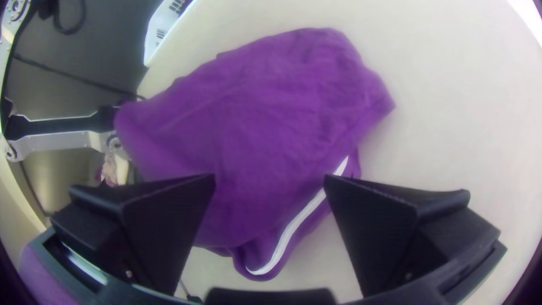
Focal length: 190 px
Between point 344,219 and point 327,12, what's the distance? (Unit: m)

0.230 metres or so.

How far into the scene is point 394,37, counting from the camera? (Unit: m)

About 0.160 metres from the camera.

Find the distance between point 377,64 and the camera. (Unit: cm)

Estimated at 16.8 centimetres.

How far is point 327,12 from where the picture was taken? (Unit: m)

Approximately 0.206 metres.

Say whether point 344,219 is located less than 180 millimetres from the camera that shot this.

Yes

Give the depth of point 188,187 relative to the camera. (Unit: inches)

Point 188,187 sits about 3.2 inches away.

